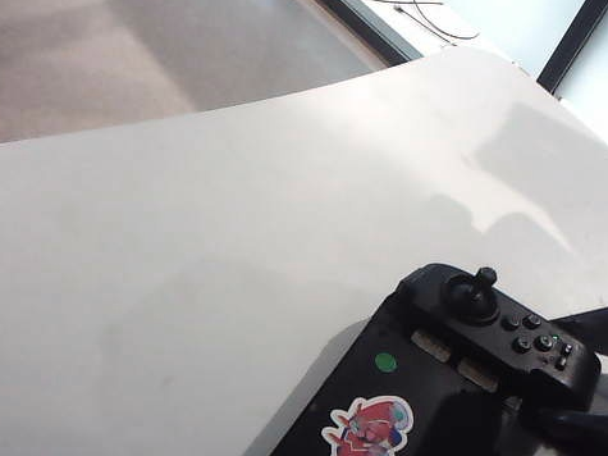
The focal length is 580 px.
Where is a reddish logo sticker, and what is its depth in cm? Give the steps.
Location: (368, 433)
Edge pixels: (329, 441), (405, 441)
Span in pixels = 405 − 329 = 76 px
True span ≈ 3.4 cm
Depth = focal length × true span ÷ span in pixels = 580 × 3.4 ÷ 76 = 25.9 cm
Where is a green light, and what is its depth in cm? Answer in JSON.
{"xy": [385, 361], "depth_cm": 27.6}
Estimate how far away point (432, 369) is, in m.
0.280
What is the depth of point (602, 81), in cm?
135.6
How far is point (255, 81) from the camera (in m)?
1.662
